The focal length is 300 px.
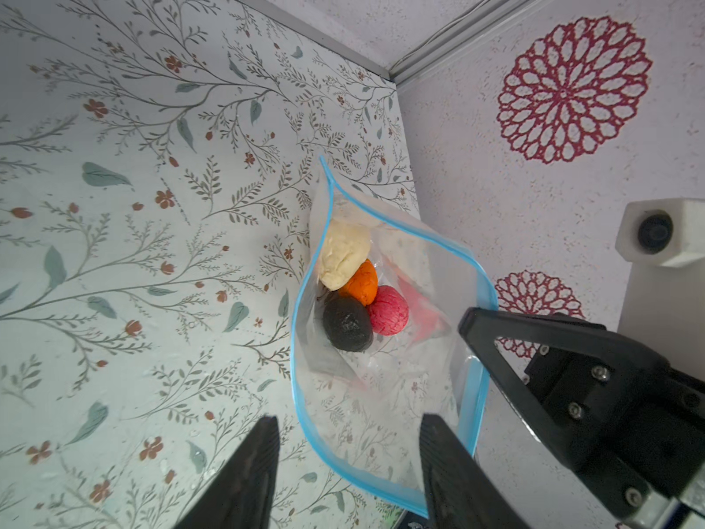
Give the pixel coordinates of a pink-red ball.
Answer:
(389, 310)

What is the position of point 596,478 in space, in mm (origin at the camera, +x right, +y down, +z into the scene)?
(115, 94, 141)

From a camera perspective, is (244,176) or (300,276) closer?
(244,176)

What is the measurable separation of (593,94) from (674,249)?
1.577ft

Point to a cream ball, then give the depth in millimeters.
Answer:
[344,256], 349 millimeters

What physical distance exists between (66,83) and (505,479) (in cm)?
93.7

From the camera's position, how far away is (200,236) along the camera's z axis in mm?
294

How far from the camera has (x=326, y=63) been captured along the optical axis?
0.48 m

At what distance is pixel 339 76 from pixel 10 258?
46.9cm

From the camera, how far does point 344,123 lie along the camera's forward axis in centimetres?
49.1

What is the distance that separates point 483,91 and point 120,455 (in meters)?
0.73

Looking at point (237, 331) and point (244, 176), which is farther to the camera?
point (244, 176)

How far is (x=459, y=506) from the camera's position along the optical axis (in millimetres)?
66

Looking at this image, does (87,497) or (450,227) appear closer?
(87,497)

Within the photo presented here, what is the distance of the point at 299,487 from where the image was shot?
34.3 centimetres

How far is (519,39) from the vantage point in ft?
1.75

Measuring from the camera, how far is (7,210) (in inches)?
7.85

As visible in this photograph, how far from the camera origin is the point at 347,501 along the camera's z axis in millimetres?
396

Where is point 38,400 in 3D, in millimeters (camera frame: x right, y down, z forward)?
(-215, 88, 200)
